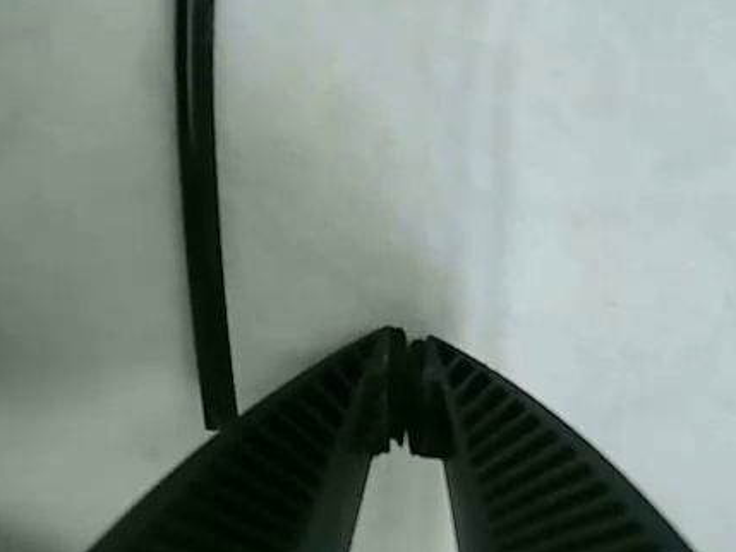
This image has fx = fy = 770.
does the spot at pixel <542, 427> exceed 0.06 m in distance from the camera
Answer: Yes
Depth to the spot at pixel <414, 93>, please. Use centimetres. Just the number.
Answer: 10.8
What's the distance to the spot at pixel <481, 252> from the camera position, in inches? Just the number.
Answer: 4.6
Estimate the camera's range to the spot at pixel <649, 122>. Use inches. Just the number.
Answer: 4.3
